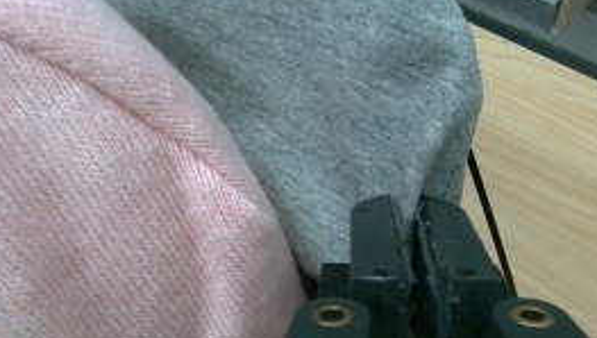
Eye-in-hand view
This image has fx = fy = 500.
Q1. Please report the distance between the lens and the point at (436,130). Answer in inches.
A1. The camera is 4.7 in from the point at (436,130).

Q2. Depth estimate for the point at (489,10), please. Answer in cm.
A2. Maybe 140.4 cm.

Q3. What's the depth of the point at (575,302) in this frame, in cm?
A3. The depth is 22.5 cm.

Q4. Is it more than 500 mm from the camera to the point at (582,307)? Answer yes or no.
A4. no

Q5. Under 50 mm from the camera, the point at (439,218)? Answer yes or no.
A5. no

